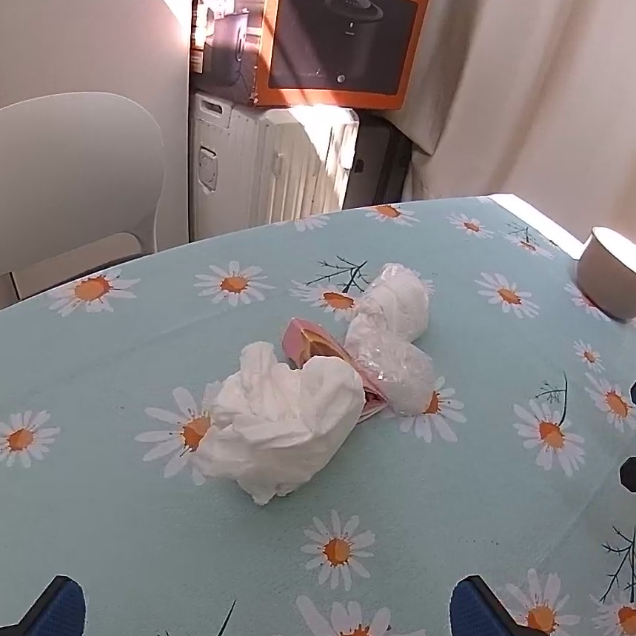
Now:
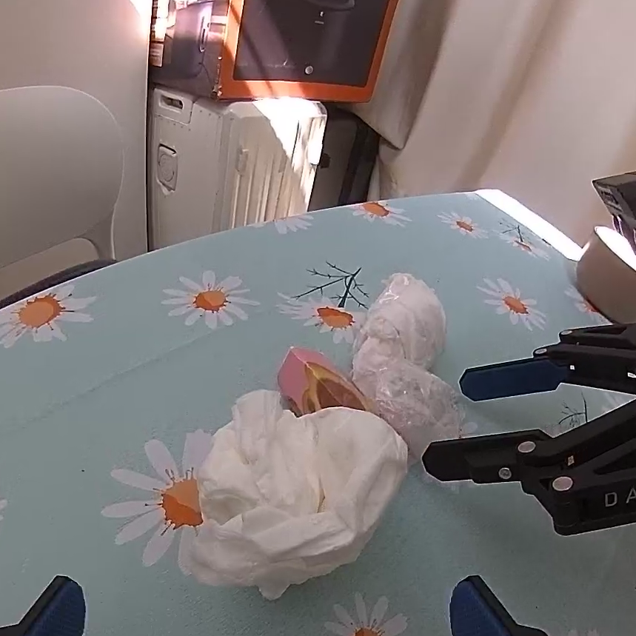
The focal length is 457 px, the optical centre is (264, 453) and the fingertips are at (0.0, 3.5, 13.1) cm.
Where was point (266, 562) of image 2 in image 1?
[249, 453]
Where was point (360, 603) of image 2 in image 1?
[336, 518]
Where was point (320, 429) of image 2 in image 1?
[304, 372]
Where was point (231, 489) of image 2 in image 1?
[232, 412]
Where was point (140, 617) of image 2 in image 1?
[157, 515]
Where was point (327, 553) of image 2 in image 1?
[293, 447]
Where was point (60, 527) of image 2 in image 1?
[101, 448]
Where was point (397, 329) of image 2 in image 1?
[381, 306]
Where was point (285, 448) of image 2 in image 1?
[275, 384]
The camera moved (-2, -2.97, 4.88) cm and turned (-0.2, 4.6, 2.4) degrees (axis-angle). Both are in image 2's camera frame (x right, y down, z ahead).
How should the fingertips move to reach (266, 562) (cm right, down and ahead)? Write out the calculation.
Match in image 1: (249, 453)
Lens distortion: small
With the camera's turn undone = (249, 453) rotated by (0.2, -4.6, -2.4) degrees = (212, 453)
Disparity in y = 453 − 562 = -109 px
Pixels from centre = 453 − 453 = 0 px
Depth = (focal length × move down − pixels from centre × move ahead) ÷ disparity = (457 × (-2.97) − 0 × 4.88) ÷ (-109) = (-1357.29 − 0) ÷ (-109) = -1357.29 ÷ (-109) = 12.5 cm
Right of the camera = (x − centre x) × depth ÷ focal length = (266 − 264) × 12.5 ÷ 457 = 0.1 cm
Down from the camera = (y − centre y) × depth ÷ focal length = (562 − 453) × 12.5 ÷ 457 = 3.0 cm
Offset = (right, down, depth) − fingertips = (0.1, 3.0, 12.5) − (0.0, 3.5, 13.1) = (0.1, -0.5, -0.6) cm
Between the fingers? yes
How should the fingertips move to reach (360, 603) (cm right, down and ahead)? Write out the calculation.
Match in image 1: (336, 518)
Lens distortion: too large to triangulate
Depth by eye ≈ 17.2 cm
Right of the camera ≈ 3.8 cm
Down from the camera ≈ 6.0 cm
Offset = (right, down, depth) − fingertips = (3.8, 6.0, 17.2) − (0.0, 3.5, 13.1) = (3.8, 2.5, 4.1) cm
Between the fingers? no
